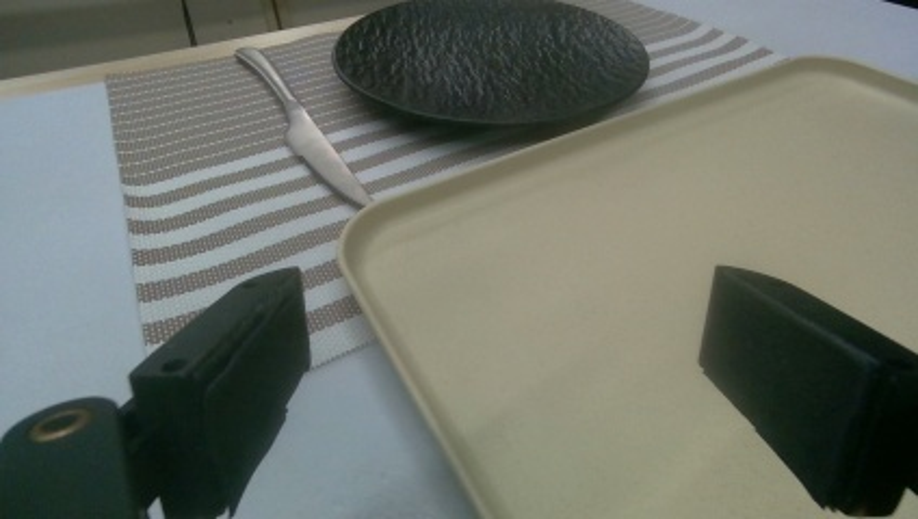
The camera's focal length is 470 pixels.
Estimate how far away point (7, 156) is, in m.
0.258
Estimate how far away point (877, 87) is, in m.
0.315
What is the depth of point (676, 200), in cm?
23.6
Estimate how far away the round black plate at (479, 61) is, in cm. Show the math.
Physical span ≈ 20.1 cm
Edge pixels: (334, 62), (648, 62)
Span in pixels = 648 - 334 = 314 px
Distance = focal length × physical span / span in pixels = 470 × 20.1 / 314 = 30.1 cm
